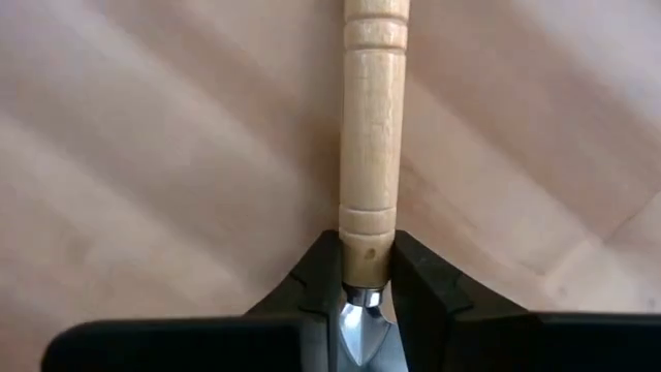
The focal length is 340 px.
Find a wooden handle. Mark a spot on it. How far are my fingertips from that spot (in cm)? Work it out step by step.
Where the fingertips would meet: at (369, 243), depth: about 10.9 cm
Wooden handle: at (375, 17), depth: about 8.3 cm
Ahead = object depth - fingertip depth = 8.3 - 10.9 = -2.6 cm
Right of the fingertips: about -0.1 cm
Down from the fingertips: about -6.1 cm
Total distance = sqrt(ahead^2 + right^2 + down^2) = sqrt((-2.6)^2 + (-0.1)^2 + (-6.1)^2) = 6.6 cm
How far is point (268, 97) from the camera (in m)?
0.106
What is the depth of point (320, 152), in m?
0.110
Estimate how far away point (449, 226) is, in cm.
11.7
